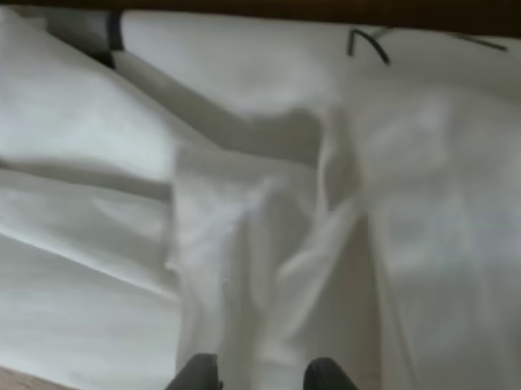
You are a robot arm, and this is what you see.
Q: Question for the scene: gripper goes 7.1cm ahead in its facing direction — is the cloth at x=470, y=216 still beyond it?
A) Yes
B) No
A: B
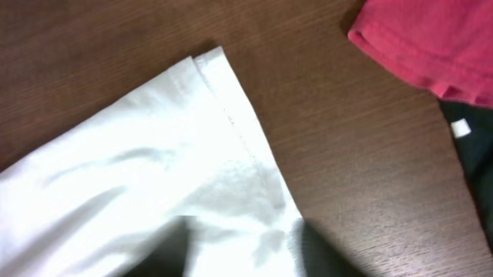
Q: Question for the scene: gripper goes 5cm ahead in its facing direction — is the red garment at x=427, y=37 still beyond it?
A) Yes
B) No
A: A
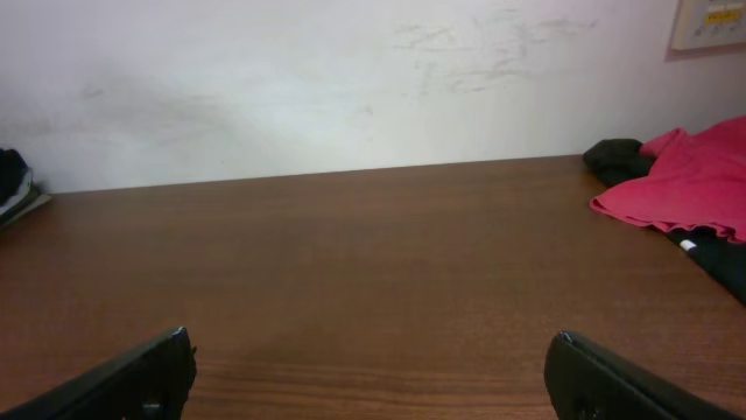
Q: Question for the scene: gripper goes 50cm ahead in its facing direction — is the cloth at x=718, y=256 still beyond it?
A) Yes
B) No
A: B
